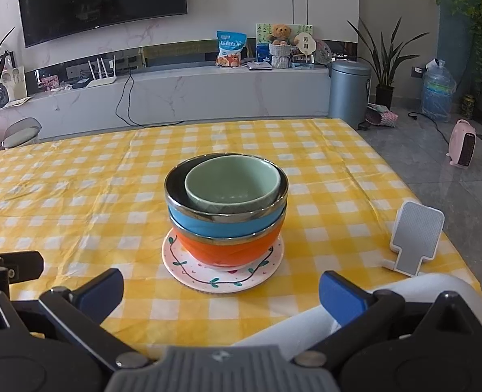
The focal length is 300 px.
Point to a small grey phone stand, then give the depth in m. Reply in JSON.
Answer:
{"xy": [416, 237], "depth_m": 0.340}

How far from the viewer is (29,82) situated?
1831mm

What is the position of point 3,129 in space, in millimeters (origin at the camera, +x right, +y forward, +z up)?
(-1786, 1749, 516)

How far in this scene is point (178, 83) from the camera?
1759mm

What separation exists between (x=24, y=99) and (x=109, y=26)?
0.839 metres

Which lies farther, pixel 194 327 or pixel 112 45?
pixel 112 45

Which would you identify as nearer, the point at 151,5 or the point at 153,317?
the point at 153,317

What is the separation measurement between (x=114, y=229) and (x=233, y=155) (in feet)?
0.694

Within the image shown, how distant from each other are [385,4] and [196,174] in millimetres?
2273

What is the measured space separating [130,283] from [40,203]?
0.964 feet

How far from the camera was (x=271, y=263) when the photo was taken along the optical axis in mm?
343

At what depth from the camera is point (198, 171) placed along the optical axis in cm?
33.5

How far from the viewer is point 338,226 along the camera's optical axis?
16.52 inches

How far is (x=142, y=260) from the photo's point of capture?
1.206 ft

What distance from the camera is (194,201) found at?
28.7cm

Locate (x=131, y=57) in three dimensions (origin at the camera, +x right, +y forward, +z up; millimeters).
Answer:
(-743, 1859, 963)

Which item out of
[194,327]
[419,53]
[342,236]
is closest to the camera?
[194,327]

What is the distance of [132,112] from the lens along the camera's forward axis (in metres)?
1.823
